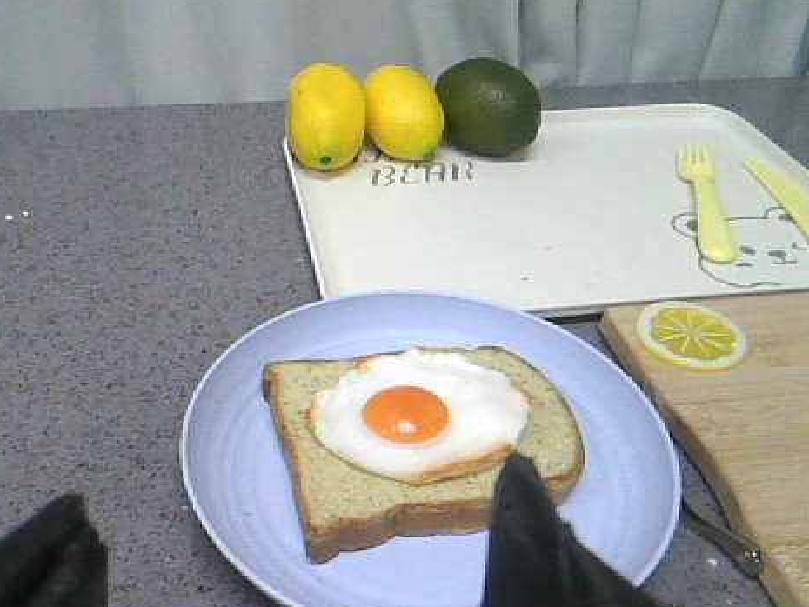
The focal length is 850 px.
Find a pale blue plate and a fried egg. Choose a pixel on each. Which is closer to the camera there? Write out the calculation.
Pale blue plate: at (406, 595), depth: about 36.2 cm
Fried egg: at (418, 416), depth: about 40.0 cm
Comparison: 36.2 < 40.0
Closer: pale blue plate
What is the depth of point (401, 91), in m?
0.63
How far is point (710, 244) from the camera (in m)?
0.56
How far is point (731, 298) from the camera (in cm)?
50.6
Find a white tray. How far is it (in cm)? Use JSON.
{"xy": [568, 226], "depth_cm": 59.0}
